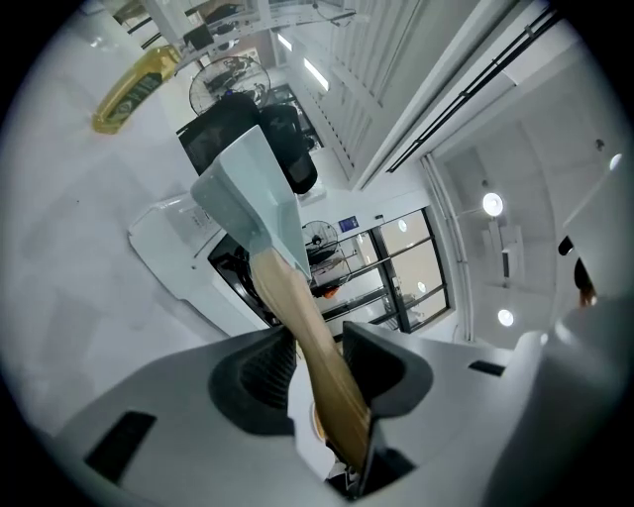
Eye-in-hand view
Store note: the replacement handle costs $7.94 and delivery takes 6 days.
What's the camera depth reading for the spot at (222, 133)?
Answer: Approximately 0.4 m
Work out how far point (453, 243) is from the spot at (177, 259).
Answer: Approximately 5.3 m
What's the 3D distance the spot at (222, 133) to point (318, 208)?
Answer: Approximately 3.2 m
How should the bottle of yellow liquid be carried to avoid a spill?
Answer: Upright, with its cap closed
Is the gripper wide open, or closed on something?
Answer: Closed on something
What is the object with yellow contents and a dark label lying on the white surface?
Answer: A bottle
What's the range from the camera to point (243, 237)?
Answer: Approximately 0.1 m
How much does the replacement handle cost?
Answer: The replacement handle costs $7.94.
